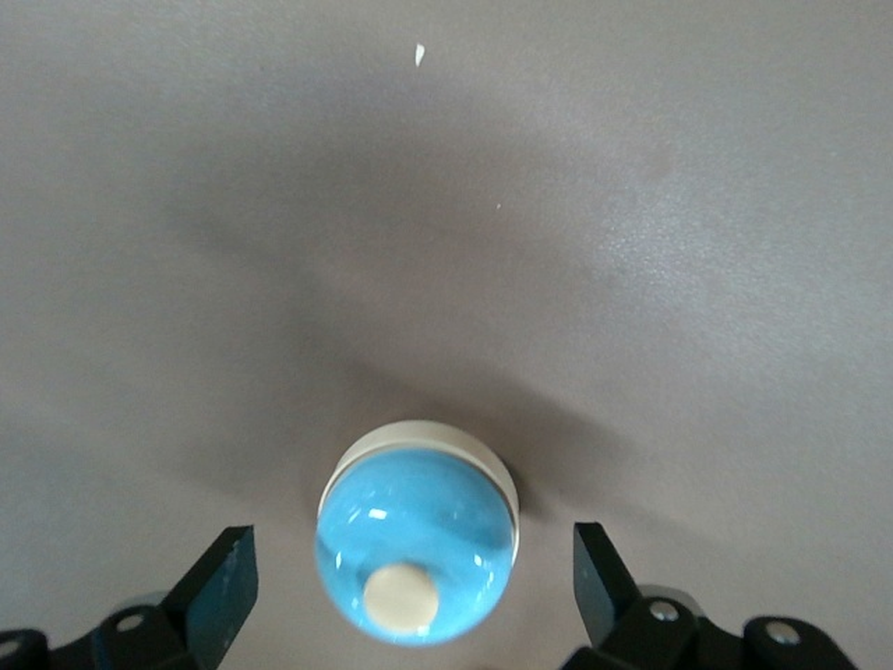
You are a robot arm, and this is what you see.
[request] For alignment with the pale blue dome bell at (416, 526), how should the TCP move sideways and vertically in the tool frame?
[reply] 0.2 cm to the right, 1.2 cm up
